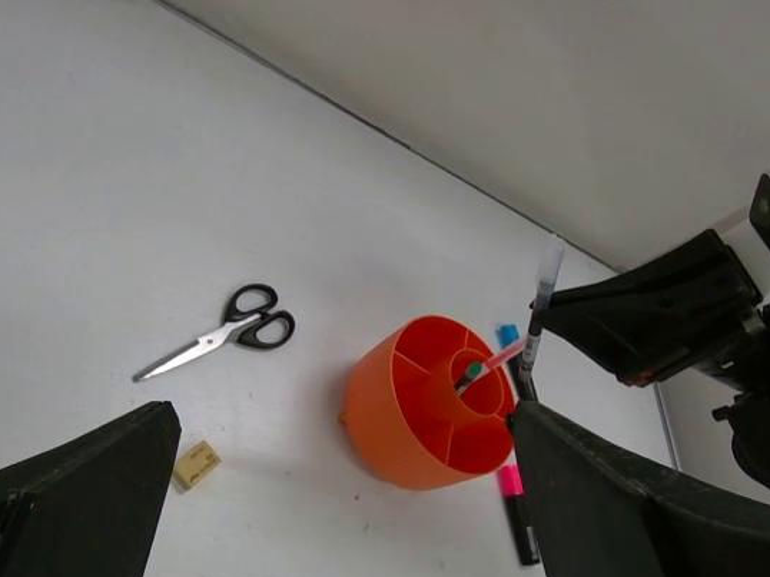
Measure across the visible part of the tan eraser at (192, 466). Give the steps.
True span ≈ 3.3 cm
Endpoints: (178, 479), (213, 449)
Apparent span = √((213 - 178)² + (479 - 449)²) = 46 px
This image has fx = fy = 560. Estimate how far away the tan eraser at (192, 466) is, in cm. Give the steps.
Depth = focal length × true span / apparent span = 560 × 3.3 / 46 = 40.2 cm
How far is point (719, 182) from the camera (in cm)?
83.9
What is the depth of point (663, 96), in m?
0.714
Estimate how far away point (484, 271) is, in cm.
75.7
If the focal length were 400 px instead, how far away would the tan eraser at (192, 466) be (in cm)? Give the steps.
Depth = focal length × true span / apparent span = 400 × 3.3 / 46 = 28.7 cm
